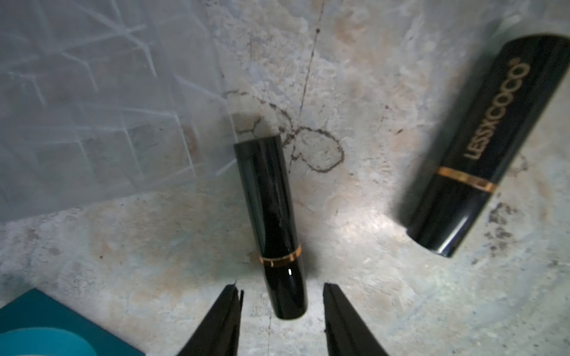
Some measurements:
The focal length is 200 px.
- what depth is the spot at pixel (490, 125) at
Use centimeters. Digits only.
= 7.4
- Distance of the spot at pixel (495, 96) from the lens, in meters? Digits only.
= 0.074
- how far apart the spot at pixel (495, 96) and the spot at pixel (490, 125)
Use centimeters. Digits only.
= 1.0
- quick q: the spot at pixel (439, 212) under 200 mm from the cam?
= Yes
